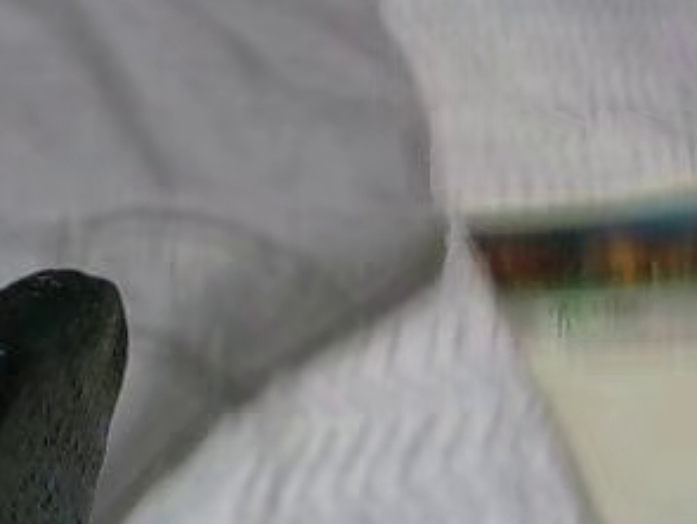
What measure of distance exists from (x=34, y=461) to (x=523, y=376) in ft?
1.57

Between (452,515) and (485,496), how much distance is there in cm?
2.1

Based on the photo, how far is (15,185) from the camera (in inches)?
24.58

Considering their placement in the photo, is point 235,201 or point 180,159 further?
point 180,159

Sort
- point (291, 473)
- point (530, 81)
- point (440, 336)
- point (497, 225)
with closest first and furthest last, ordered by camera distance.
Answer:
point (291, 473) → point (440, 336) → point (497, 225) → point (530, 81)

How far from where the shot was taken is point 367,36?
86.3 cm

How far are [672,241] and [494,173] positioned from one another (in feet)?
0.46

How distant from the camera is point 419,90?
2.672ft

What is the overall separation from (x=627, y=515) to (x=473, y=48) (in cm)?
53.4

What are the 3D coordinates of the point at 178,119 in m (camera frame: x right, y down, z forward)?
(-0.125, -0.106, 0.712)

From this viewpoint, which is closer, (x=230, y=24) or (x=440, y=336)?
(x=440, y=336)

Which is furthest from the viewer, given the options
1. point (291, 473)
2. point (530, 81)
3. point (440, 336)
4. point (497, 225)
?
point (530, 81)

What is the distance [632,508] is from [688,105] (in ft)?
1.48

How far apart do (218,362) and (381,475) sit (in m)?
0.10

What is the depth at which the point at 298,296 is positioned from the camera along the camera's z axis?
0.51m

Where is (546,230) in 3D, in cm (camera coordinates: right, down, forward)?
(13.5, -2.2, 65.3)

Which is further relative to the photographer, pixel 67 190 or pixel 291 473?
pixel 67 190

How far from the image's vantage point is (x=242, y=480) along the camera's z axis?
18.50 inches

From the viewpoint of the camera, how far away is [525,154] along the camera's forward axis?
29.03 inches

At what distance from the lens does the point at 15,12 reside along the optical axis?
0.84 metres

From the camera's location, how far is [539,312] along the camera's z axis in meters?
0.58

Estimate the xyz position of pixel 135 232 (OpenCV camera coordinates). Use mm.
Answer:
(-110, -15, 502)

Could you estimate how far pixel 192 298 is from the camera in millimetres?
471
